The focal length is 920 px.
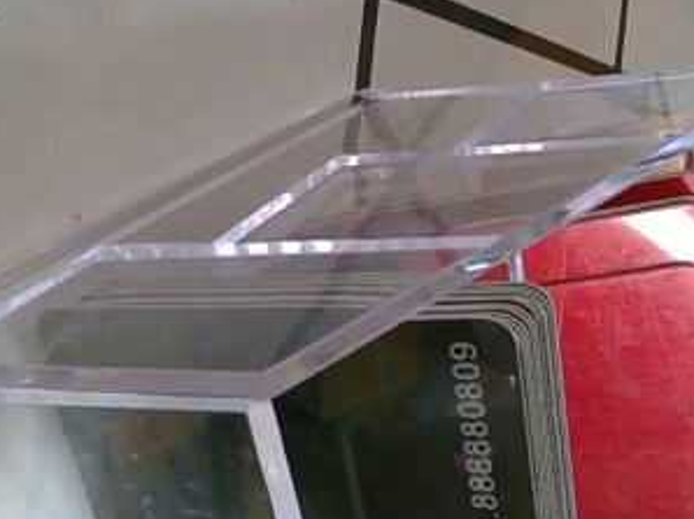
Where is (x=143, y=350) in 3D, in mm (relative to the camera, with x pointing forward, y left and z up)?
(88, 20, -9)

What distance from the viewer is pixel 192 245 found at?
111 mm

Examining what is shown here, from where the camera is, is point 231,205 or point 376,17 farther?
point 376,17

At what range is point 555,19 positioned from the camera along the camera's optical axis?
205 mm

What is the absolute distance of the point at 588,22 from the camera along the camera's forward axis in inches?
8.56

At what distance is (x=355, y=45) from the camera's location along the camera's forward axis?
0.15m

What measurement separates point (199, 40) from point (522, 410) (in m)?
0.07

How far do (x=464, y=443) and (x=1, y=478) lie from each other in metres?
0.05

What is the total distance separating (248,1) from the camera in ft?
0.44

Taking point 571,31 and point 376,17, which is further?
point 571,31

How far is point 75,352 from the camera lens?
0.09 m

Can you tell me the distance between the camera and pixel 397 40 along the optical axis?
161 mm

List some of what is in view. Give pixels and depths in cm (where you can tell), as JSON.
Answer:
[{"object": "black card", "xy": [404, 506], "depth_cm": 10.9}, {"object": "clear tray", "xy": [241, 192]}]

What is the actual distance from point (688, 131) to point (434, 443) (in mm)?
48

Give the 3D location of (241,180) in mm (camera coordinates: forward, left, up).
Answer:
(130, 15, 11)

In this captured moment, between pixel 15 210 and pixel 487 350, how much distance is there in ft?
0.19

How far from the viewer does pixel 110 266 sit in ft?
0.36
